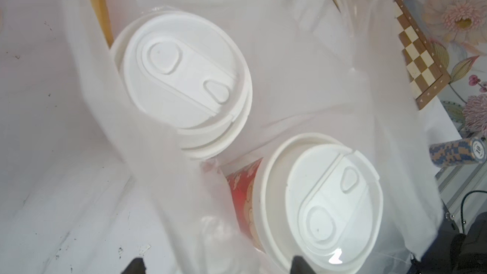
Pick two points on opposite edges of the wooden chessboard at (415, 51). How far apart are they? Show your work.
True size ≈ 16.9 cm
Endpoints: (395, 6), (435, 95)
Apparent size = √((435 − 395)² + (95 − 6)²) = 98 px
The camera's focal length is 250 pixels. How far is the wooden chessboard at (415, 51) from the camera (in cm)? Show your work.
Depth = focal length × true size ÷ apparent size = 250 × 16.9 ÷ 98 = 43.1 cm
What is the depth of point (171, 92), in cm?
15.2
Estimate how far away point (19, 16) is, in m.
0.29
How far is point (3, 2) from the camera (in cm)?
28.6
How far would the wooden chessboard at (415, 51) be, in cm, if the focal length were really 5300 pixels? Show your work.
Depth = focal length × true size ÷ apparent size = 5300 × 16.9 ÷ 98 = 914.0 cm
